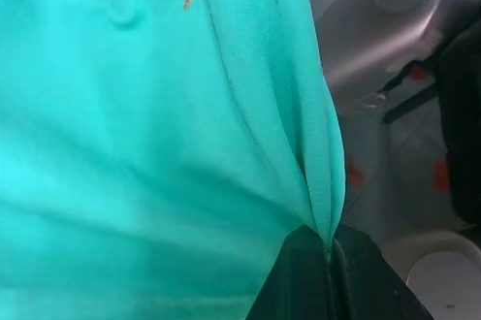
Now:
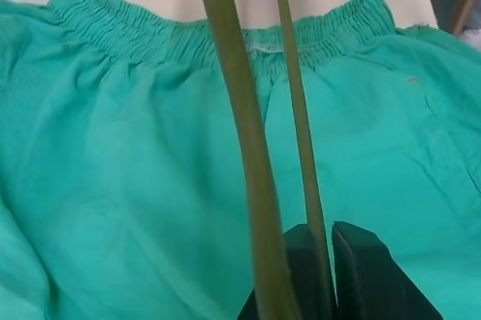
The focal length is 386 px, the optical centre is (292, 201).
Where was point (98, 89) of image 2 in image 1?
out of view
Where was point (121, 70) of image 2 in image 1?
out of view
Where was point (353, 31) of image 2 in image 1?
out of view
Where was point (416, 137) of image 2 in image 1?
out of view
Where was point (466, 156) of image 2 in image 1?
out of view
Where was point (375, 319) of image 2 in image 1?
on the gripper
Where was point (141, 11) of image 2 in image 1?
out of view
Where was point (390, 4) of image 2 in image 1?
out of view
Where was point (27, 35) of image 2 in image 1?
out of view
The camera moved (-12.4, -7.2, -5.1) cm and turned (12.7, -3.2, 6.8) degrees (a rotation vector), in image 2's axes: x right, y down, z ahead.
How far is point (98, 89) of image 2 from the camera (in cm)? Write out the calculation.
Same point in image 1: out of view, so can't triangulate
Estimated depth ≈ 21.7 cm
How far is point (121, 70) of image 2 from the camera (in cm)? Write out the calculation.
Same point in image 1: out of view, so can't triangulate
Estimated depth ≈ 21.3 cm
